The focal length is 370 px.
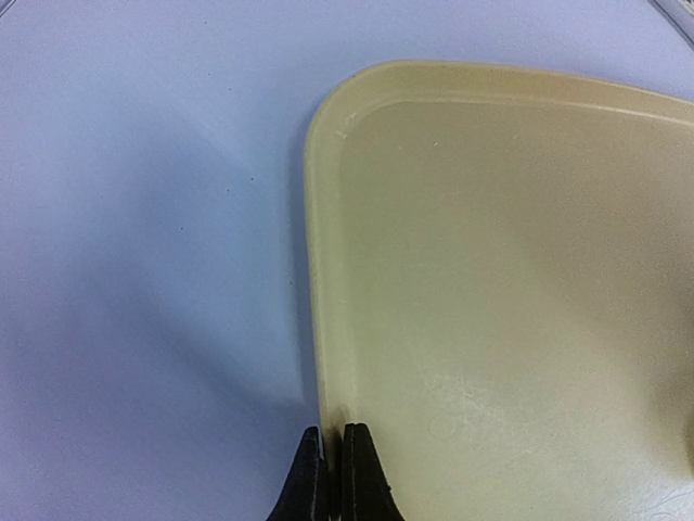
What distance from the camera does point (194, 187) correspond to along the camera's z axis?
111 mm

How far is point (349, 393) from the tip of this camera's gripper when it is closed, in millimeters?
14

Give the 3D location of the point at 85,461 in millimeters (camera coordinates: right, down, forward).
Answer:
(-92, 76, 98)

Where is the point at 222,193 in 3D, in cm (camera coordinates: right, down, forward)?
(-3.6, -1.9, 11.0)

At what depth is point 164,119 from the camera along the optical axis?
114mm

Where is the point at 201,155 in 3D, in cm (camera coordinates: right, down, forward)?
(-4.4, -3.2, 11.2)

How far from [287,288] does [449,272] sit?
0.048 metres

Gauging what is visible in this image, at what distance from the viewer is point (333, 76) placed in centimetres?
11.6

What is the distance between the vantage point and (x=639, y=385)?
10.1cm

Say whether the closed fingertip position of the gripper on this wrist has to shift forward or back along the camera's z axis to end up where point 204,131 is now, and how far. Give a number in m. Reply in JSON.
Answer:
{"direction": "forward", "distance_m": 0.020}

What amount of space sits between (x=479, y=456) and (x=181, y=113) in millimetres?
150

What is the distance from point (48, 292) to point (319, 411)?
105 mm

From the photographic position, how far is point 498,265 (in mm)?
106

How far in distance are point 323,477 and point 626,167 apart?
5.82 inches

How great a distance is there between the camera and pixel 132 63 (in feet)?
0.385

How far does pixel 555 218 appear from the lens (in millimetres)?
108

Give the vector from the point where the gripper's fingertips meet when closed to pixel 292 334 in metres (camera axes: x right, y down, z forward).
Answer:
(-0.014, -0.028, 0.012)

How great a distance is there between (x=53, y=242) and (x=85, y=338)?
0.038 metres

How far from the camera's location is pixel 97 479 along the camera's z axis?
9.7 centimetres

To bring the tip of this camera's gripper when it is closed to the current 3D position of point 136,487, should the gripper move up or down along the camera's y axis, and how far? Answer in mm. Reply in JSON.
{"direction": "down", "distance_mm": 30}

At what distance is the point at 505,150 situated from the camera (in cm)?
11.2

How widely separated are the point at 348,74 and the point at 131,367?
121 millimetres
